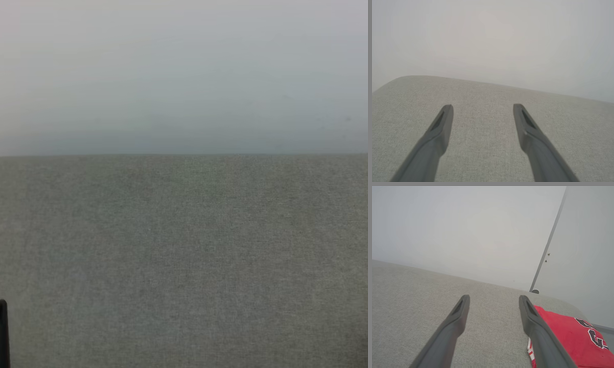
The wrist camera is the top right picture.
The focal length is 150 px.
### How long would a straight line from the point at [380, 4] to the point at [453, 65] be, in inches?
They're about 14.7 inches apart.

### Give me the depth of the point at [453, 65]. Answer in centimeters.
The depth is 69.0 centimeters.

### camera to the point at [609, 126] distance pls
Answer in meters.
Maybe 0.369 meters.

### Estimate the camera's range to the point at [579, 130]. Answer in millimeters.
Somewhere near 334 millimeters.

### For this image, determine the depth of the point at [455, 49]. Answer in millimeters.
The point at [455, 49] sits about 657 millimeters away.

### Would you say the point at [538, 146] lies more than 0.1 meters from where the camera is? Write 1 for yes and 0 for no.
0

